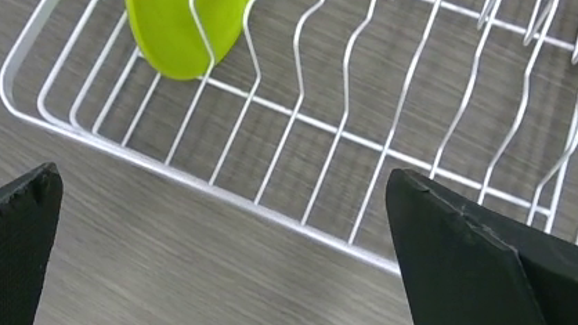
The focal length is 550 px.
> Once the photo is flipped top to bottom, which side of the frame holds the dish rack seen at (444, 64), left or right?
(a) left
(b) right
(b)
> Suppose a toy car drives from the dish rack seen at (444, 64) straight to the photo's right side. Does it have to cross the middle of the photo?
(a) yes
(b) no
(b)
